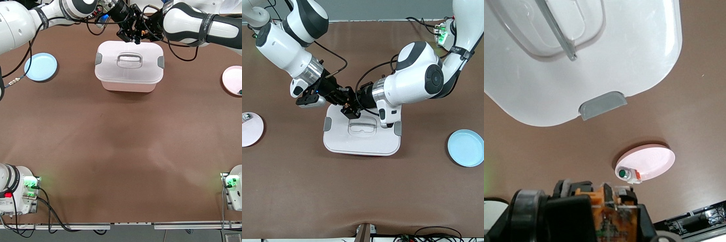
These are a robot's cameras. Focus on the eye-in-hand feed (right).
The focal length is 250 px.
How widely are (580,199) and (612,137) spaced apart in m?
0.53

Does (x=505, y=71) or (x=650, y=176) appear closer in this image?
(x=505, y=71)

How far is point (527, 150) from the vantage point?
62.8cm

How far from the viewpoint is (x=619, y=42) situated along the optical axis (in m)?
0.28

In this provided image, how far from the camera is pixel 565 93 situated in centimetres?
31.2

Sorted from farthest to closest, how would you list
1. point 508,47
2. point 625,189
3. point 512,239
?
point 508,47 → point 625,189 → point 512,239

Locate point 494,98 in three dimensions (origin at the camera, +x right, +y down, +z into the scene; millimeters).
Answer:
(-134, -28, 301)

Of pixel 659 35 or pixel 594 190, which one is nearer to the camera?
pixel 594 190

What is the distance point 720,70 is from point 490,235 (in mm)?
554

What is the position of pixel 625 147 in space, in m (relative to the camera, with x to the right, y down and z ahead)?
(0.056, 0.072, 0.695)

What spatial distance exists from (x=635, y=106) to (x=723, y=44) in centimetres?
21.2

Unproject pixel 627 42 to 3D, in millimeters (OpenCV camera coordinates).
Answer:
(24, -85, 277)

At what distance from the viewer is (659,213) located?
1.13 m

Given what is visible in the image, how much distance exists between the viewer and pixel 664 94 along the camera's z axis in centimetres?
57.2

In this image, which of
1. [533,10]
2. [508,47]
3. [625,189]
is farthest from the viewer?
[508,47]

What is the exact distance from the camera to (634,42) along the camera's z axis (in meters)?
0.28

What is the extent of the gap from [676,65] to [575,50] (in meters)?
0.31

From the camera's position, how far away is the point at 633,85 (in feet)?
1.06

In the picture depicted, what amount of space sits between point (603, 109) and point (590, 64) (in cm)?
7.1

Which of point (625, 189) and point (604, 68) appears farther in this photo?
point (604, 68)

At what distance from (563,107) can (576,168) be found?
0.43 meters

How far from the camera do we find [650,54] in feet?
0.96

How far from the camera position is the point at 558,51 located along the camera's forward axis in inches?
10.66
